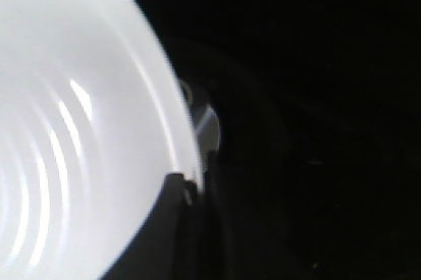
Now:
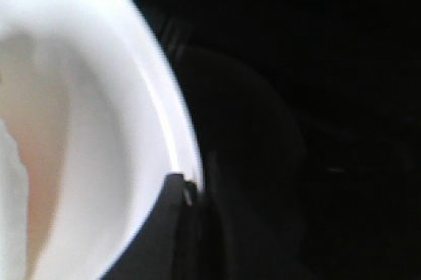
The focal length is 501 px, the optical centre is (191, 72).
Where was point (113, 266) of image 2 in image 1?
on the gripper
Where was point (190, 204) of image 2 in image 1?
on the gripper
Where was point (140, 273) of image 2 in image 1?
on the gripper
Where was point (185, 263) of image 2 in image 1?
on the gripper
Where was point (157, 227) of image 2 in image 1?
on the gripper
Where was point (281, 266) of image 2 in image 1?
on the gripper
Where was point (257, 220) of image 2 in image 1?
on the gripper
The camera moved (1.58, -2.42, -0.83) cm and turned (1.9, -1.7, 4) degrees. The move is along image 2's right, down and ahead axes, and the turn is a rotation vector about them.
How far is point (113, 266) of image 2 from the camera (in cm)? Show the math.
Same point in image 1: it moves with the camera, so can't triangulate
Estimated depth ≈ 7.7 cm
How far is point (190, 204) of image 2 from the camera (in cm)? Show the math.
Same point in image 1: it moves with the camera, so can't triangulate
Estimated depth ≈ 9.6 cm
